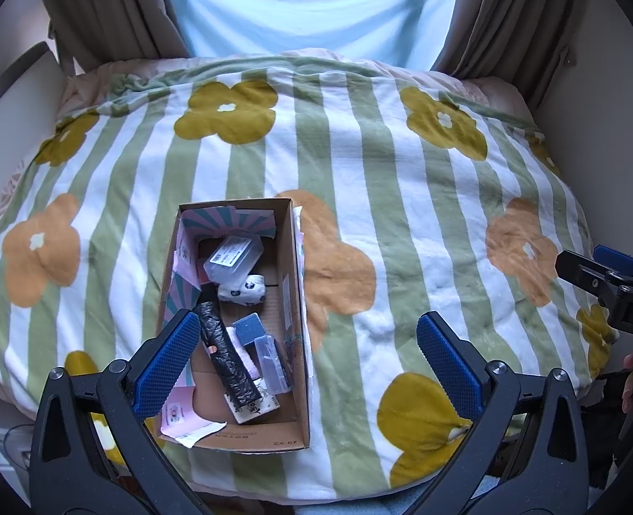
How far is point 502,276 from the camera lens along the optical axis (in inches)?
17.40

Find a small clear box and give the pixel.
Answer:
(272, 362)

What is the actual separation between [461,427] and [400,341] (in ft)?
0.605

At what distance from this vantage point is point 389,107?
0.566 m

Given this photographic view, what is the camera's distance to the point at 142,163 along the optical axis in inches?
16.77

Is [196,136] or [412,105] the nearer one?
[196,136]

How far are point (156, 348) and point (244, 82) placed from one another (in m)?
0.693

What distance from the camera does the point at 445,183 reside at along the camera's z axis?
502mm

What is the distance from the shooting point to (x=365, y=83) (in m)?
0.578

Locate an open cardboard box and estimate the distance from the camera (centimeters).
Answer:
(297, 318), 28.2 centimeters

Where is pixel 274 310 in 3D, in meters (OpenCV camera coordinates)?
(-0.063, 0.080, 0.379)

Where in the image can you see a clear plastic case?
(236,257)

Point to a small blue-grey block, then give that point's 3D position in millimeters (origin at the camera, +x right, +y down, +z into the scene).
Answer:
(249,329), at (-90, 97, 330)

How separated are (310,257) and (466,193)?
0.386m

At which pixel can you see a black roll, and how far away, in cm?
(228, 356), 29.5 cm

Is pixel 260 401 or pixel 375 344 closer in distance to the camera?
pixel 260 401

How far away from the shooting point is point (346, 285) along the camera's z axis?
0.413 meters

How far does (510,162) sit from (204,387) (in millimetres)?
838

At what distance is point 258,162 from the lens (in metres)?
0.472

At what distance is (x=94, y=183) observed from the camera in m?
0.397

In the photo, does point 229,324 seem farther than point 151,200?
No

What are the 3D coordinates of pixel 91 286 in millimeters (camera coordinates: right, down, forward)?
(-406, 62, 330)
